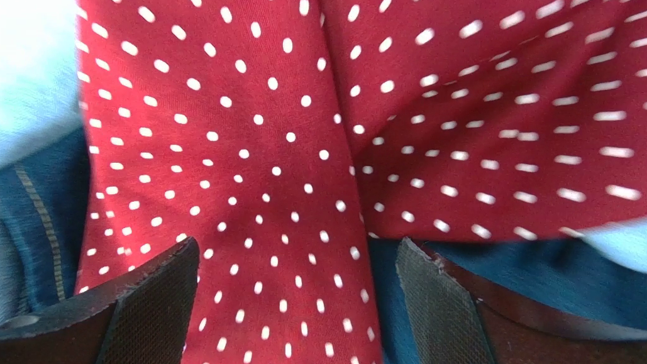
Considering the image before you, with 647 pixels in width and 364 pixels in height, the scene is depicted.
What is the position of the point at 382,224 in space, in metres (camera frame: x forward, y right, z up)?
(0.154, 0.022, -0.016)

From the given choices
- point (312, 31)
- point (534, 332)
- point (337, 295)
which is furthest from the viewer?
point (337, 295)

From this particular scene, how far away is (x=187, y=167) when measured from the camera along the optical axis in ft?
0.532

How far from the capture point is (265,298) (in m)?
0.159

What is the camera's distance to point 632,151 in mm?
122

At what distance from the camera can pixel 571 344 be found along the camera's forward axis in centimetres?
5.4

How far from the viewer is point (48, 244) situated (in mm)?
175

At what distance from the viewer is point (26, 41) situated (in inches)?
6.58

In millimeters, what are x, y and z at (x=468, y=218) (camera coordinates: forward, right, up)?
(141, 50, -13)

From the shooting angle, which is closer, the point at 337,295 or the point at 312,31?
the point at 312,31

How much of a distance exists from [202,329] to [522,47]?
153 mm

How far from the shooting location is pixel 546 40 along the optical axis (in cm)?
12.8

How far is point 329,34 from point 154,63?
6.1 cm

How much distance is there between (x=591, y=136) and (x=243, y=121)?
0.371 feet

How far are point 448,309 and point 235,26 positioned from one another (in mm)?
106

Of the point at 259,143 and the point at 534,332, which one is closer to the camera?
the point at 534,332

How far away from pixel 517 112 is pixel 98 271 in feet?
0.606

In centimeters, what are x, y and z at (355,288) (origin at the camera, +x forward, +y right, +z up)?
(15.1, 1.2, -4.0)

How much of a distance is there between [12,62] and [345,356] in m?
0.185

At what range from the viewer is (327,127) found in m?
0.140

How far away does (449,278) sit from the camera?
99 millimetres

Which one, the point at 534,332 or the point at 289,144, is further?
the point at 289,144

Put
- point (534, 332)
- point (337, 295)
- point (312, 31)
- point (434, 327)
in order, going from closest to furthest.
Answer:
point (534, 332) < point (434, 327) < point (312, 31) < point (337, 295)
